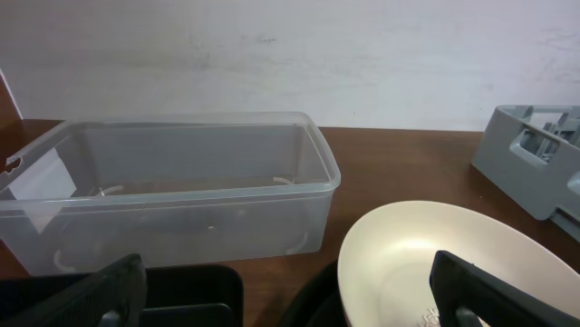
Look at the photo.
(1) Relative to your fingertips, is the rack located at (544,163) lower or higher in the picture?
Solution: Higher.
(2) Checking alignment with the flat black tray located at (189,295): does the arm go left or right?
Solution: Left.
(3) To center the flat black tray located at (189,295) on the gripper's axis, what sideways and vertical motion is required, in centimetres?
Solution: Left 9.0 cm, then down 14.5 cm.
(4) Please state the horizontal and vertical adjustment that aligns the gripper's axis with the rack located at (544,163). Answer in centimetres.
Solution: Right 32.7 cm, then down 9.3 cm.
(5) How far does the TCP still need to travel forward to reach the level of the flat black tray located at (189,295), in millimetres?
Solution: Approx. 110 mm.
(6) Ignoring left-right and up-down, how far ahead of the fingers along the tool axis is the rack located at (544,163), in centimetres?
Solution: Approx. 27.0 cm.
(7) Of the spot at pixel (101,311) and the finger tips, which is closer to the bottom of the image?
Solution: The spot at pixel (101,311).
